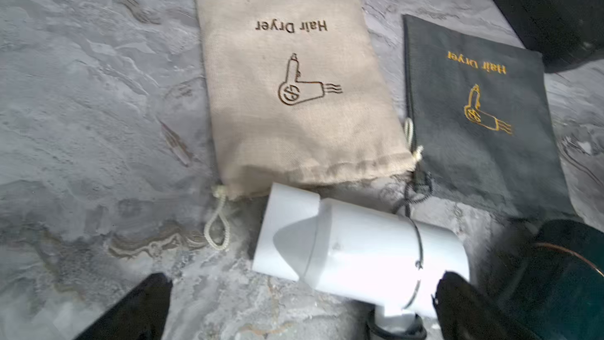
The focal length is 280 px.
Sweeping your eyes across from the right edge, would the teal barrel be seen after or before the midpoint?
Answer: before
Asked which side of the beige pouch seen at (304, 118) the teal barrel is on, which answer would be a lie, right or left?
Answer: left
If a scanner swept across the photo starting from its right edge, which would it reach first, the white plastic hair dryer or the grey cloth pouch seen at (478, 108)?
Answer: the grey cloth pouch
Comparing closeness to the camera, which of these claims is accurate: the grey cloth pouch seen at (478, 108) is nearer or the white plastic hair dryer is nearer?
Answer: the white plastic hair dryer is nearer
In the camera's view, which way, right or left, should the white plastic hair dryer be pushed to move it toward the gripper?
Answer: left
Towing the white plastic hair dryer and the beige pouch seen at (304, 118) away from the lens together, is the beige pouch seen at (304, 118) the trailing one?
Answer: no
